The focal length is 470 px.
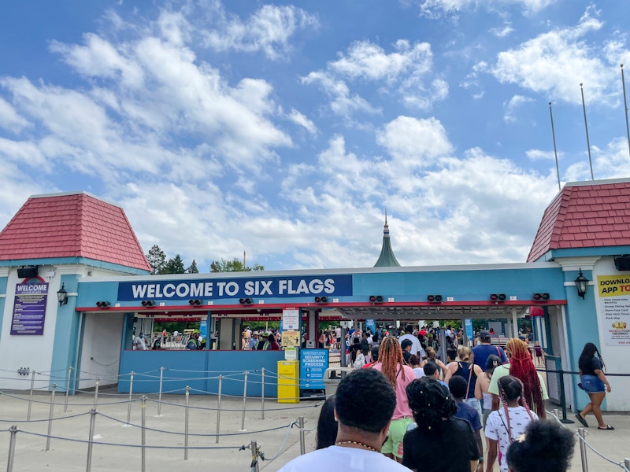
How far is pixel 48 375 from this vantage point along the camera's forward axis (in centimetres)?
1462

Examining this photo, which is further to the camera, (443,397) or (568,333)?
(568,333)

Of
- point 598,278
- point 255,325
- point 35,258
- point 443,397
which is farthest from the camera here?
point 255,325

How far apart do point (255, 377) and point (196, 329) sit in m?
33.9

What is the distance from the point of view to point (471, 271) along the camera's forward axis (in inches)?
511

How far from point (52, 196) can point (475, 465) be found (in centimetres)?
1772

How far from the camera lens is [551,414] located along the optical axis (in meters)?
6.88

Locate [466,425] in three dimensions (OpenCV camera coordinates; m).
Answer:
(1.13, 1.42, 3.52)

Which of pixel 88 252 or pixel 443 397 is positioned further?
pixel 88 252

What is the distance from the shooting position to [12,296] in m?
16.0

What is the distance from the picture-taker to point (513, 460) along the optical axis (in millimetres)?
2529

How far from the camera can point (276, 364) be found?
547 inches

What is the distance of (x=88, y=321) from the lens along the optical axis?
16.0 meters

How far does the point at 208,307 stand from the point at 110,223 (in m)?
6.45

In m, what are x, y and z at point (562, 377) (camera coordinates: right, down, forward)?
(5.32, 3.05, 10.13)

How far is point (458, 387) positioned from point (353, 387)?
2867mm

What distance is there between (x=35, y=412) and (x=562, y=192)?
14893 millimetres

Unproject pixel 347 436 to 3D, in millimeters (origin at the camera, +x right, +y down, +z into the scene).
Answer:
(146, 900, 2111)

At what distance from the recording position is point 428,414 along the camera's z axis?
3.27m

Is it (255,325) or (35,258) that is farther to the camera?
(255,325)

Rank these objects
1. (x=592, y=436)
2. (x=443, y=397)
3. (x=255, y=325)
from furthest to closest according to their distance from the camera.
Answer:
(x=255, y=325) → (x=592, y=436) → (x=443, y=397)

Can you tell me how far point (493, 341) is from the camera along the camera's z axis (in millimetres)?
30234

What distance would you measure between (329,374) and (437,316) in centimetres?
582
